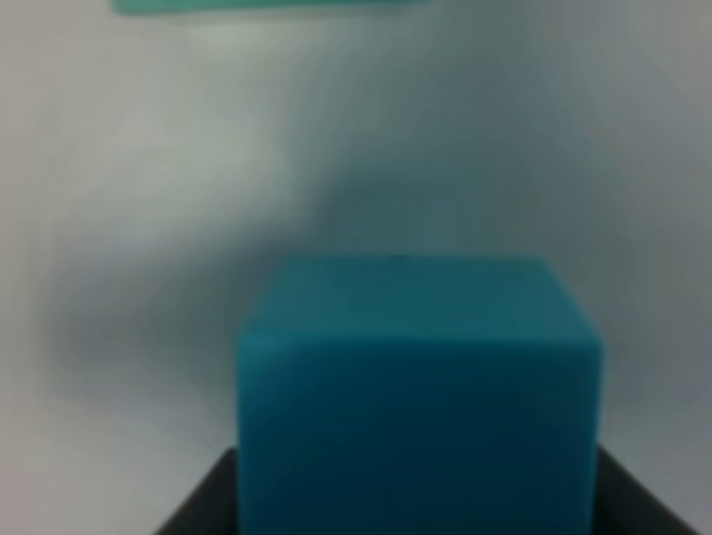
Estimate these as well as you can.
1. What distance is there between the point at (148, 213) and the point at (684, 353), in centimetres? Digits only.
9.6
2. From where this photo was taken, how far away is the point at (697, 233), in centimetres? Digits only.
13.8
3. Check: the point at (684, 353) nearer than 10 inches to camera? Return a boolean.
True
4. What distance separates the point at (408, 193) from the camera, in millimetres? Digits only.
139
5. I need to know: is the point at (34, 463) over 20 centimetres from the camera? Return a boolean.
False
